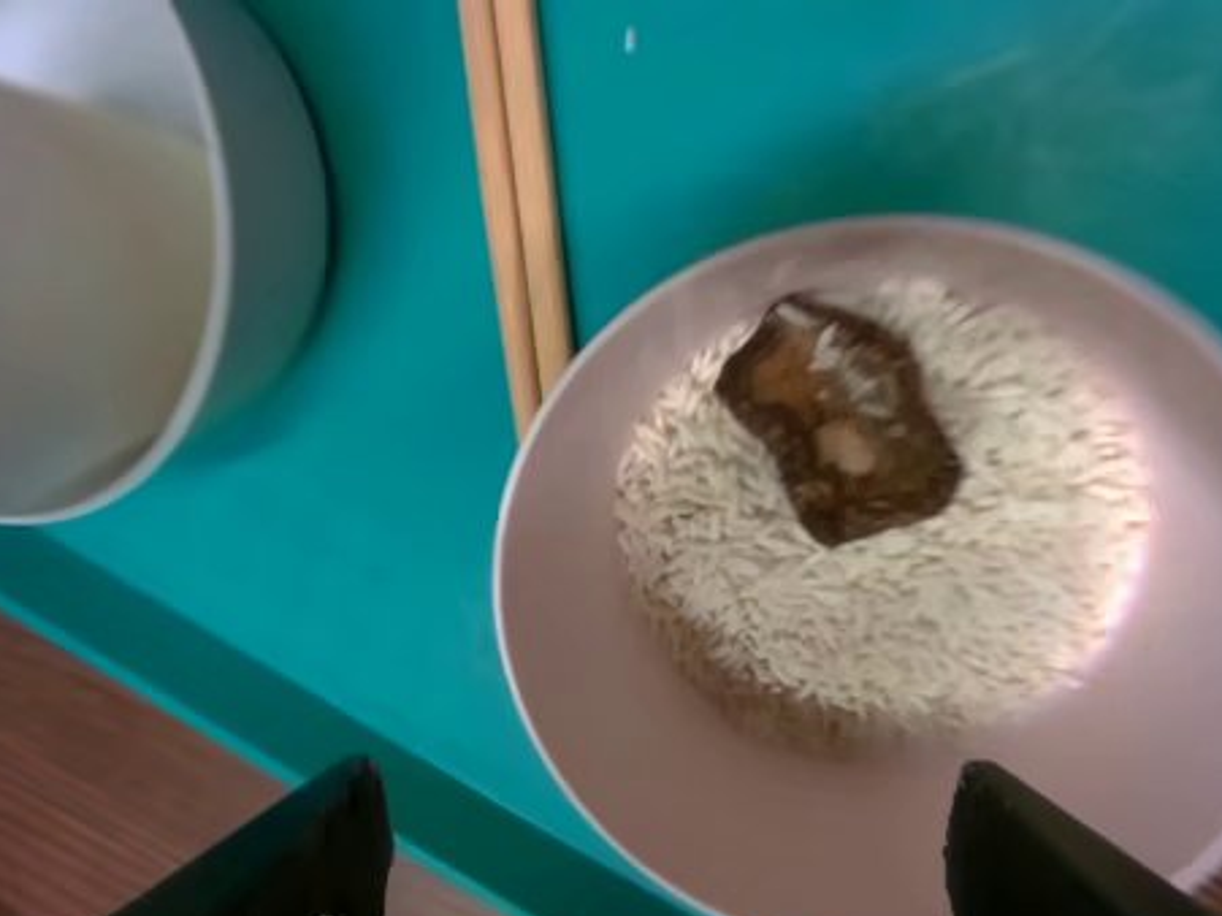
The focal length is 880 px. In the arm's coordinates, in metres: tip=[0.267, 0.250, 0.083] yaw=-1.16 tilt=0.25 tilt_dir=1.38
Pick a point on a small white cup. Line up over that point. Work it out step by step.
Small white cup: at (6, 212)
Going straight down, the gripper lands at: (746, 562)
Offset right in the picture ≈ -0.094 m
Offset up in the picture ≈ 0.062 m
Picture right, in the arm's axes = (cos(yaw), sin(yaw)) = (cos(-1.16), sin(-1.16)) = (0.399, -0.917)
Picture up, in the arm's axes = (-sin(yaw), cos(yaw)) = (0.917, 0.399)
Move = offset right · picture right + offset up · picture up = -0.094 · (0.399, -0.917) + 0.062 · (0.917, 0.399) = (0.019, 0.111) m
Target = tip + move = (0.267, 0.250) + (0.019, 0.111) = (0.286, 0.361) m
Length of the move = √(0.019² + 0.111²) = 0.113 m
Lined up to begin with (within 0.02 m)? 0.113 ≥ 0.02, so no
